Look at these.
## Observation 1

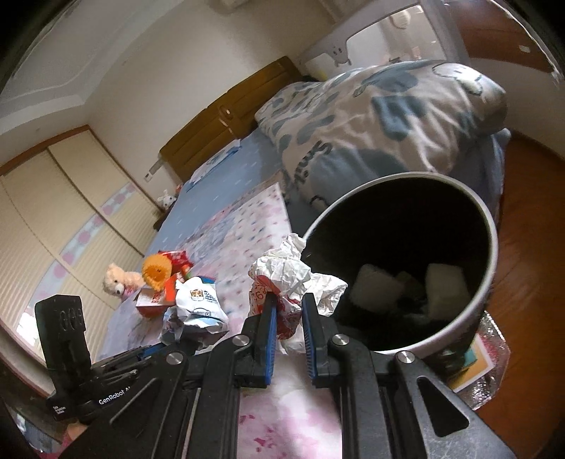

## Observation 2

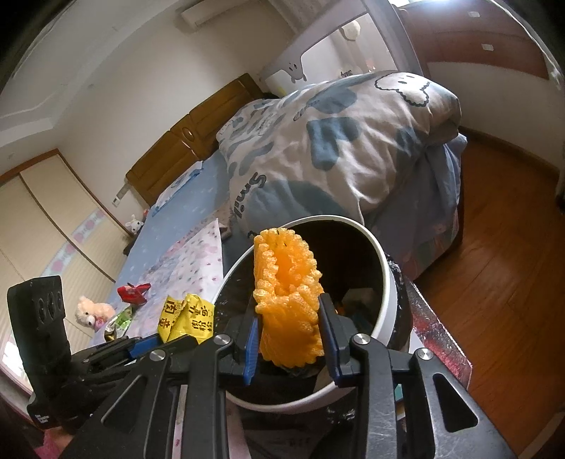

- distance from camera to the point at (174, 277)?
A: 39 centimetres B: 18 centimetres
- A
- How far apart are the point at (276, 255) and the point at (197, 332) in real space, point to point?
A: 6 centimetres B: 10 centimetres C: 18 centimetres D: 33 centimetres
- B
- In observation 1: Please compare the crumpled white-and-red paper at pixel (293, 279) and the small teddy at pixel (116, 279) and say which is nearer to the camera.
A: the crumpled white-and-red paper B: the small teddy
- A
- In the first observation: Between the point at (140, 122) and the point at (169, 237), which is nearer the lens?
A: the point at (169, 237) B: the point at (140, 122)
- A
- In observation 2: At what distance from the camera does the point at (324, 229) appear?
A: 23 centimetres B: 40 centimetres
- A
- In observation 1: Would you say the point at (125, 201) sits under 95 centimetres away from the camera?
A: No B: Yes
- A
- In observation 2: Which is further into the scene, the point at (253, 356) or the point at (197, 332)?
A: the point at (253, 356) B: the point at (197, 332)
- B
